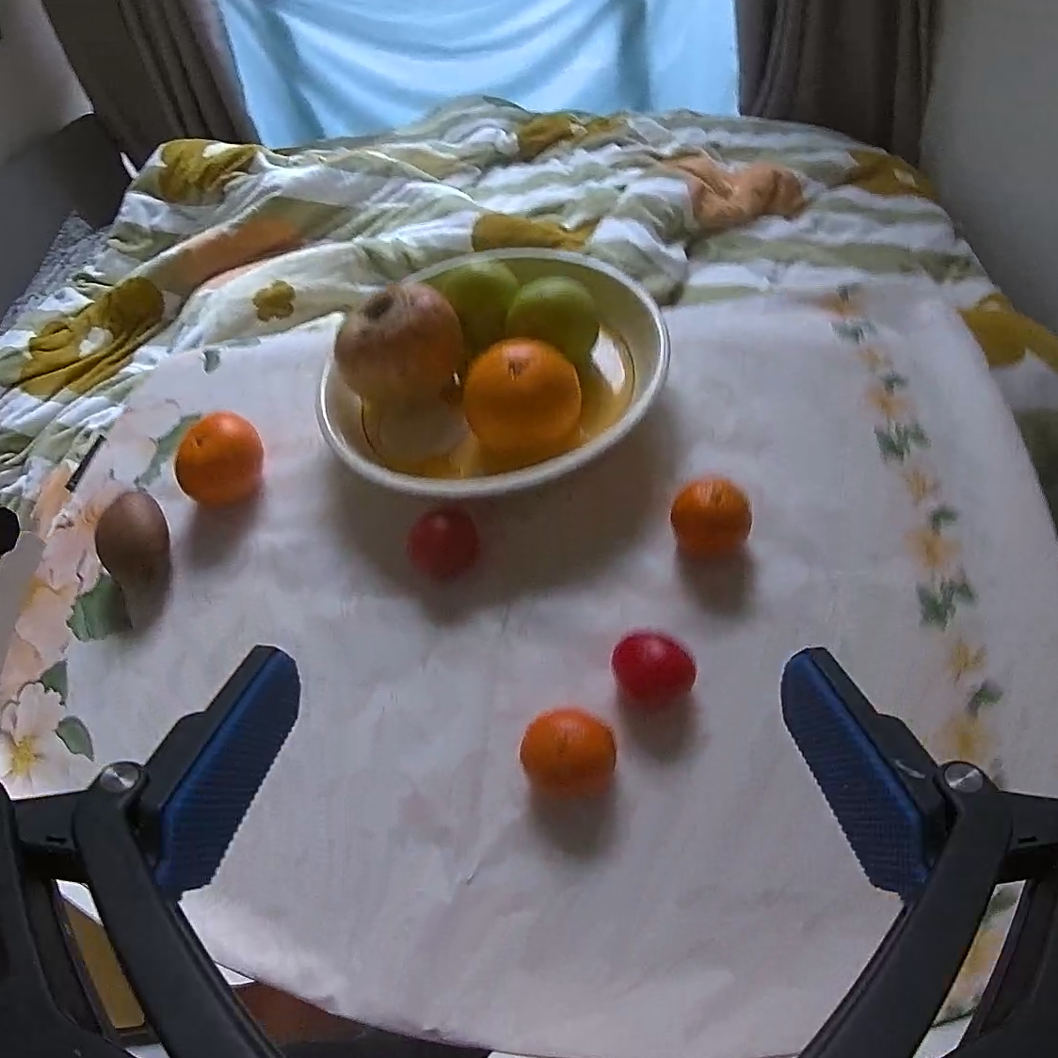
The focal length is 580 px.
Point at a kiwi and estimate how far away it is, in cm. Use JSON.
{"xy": [131, 536], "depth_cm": 26.9}
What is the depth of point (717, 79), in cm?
116.1
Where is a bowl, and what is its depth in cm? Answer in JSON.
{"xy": [633, 348], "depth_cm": 32.7}
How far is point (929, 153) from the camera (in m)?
0.904
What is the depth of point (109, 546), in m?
0.268
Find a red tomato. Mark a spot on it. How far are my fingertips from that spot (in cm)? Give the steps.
Where the fingertips would meet: pixel (541, 648), depth: about 12.9 cm
Red tomato: pixel (654, 667), depth: about 21.0 cm
Ahead = object depth - fingertip depth = 21.0 - 12.9 = 8.1 cm
Right of the fingertips: about 4.4 cm
Down from the fingertips: about 3.2 cm
Straight-line distance = sqrt(ahead^2 + right^2 + down^2) = sqrt(8.1^2 + 4.4^2 + 3.2^2) = 9.8 cm
